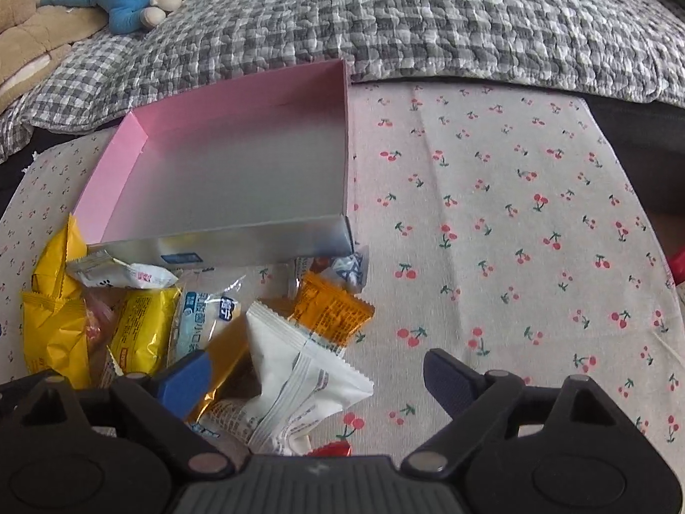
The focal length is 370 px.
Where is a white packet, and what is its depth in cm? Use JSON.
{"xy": [290, 368], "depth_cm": 17.5}
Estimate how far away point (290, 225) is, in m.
0.225
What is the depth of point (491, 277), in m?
0.228
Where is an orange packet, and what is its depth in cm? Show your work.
Pixel: (330, 313)
Opposite edges: (297, 293), (359, 328)
Apparent size = √((359 − 297)² + (328 − 293)²) = 71 px
Real size ≈ 4.4 cm
Distance from the camera = focal length × real size ÷ apparent size = 370 × 4.4 ÷ 71 = 22.9 cm
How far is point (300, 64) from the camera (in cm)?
32.1
